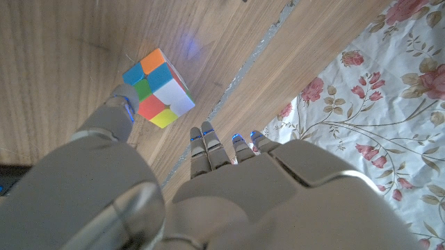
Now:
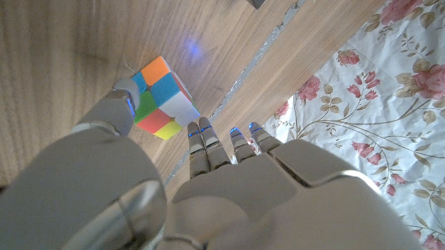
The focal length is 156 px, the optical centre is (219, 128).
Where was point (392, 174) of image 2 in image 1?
[398, 178]
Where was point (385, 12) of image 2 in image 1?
[390, 12]
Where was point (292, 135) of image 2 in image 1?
[295, 136]
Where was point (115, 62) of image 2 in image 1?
[117, 52]
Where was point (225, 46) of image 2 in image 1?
[221, 41]
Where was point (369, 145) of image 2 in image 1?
[374, 147]
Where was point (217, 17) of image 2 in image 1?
[212, 13]
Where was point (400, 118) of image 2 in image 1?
[406, 119]
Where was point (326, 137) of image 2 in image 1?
[329, 138]
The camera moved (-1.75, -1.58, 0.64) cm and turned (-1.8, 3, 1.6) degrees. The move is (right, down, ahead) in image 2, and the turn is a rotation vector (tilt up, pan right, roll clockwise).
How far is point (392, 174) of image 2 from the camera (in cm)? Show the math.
Match in image 1: (398, 178)
Lens distortion: small
Corrected for the turn = (398, 178) rotated by (1.8, -3, -1.6) degrees = (380, 165)
Shift in x = 380 - 392 = -12 px
Pixels from centre = 380 - 219 = 161 px
Depth = (focal length * move right - pixels from centre * move ahead) / shift = (156 * (-1.75) - 161 * 0.64) / (-12) = (-273 - 103.04) / (-12) = -376.04 / (-12) = 31.3 cm
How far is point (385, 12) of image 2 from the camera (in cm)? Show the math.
Match in image 1: (390, 12)
Lens distortion: small, but non-square pixels can throw off triangulation
Depth ~ 32.5 cm
